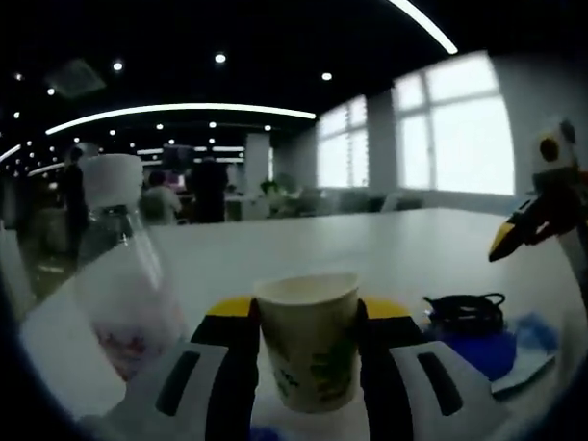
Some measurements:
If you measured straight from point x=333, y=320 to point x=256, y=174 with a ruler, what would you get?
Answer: About 5.74 m.
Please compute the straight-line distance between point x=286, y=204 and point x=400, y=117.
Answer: About 2.32 m.
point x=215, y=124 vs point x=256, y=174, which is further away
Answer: Point x=256, y=174.
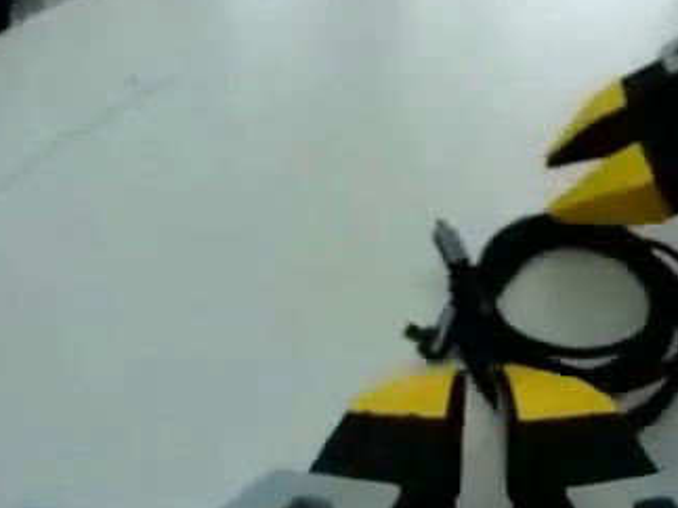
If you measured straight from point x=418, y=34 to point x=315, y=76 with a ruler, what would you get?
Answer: About 0.12 m.
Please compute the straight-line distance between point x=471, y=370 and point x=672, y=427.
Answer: About 0.09 m.
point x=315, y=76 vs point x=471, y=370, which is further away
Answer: Point x=315, y=76.
